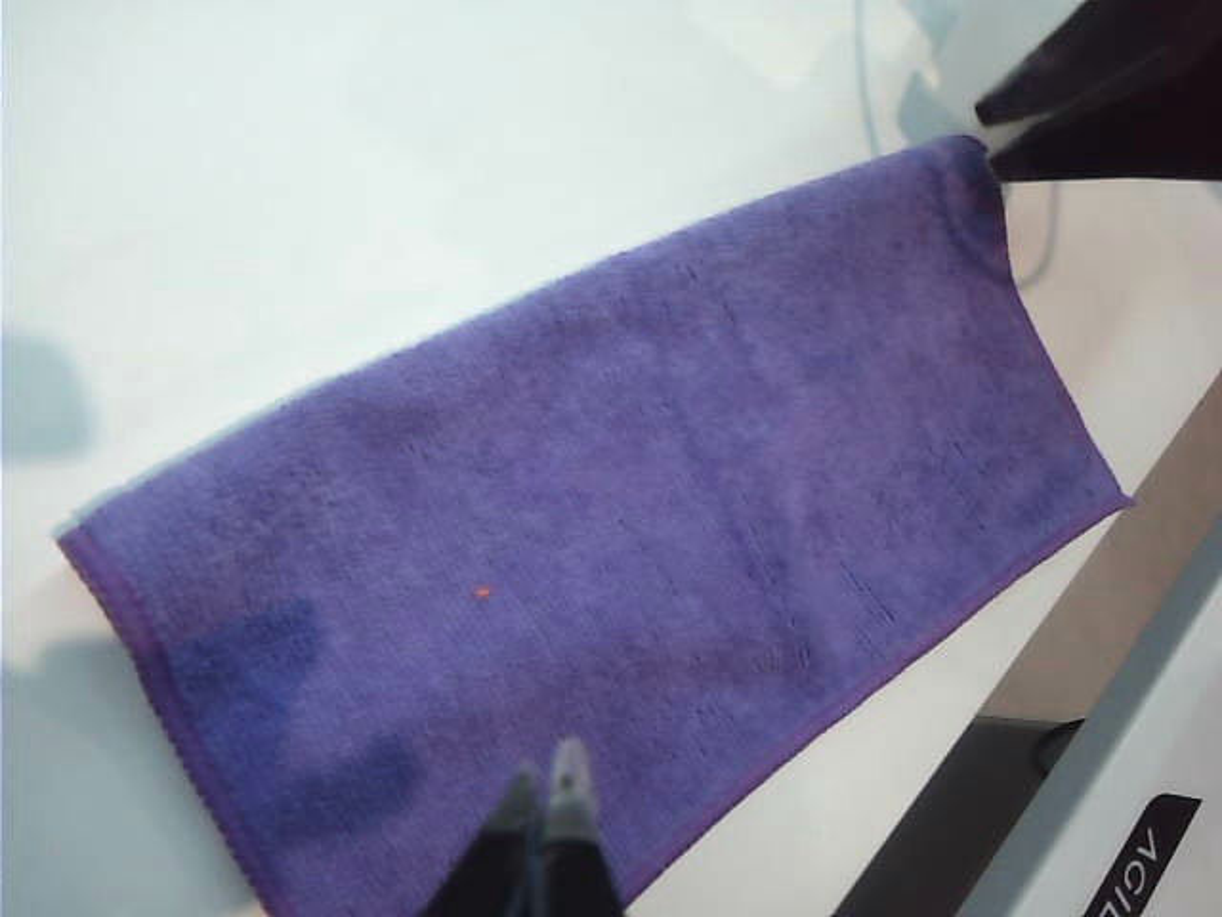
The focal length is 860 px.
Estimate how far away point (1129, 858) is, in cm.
35.0
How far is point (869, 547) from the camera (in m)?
0.28
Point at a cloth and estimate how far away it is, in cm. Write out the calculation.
Position in the image: (611, 514)
Endpoints: (504, 309), (725, 810)
Size in the image = √((725 - 504)² + (810 - 309)²) = 548 px
Physical size ≈ 14.9 cm
Distance from the camera = focal length × physical size / size in the image = 860 × 14.9 / 548 = 23.4 cm
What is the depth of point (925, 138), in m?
0.32
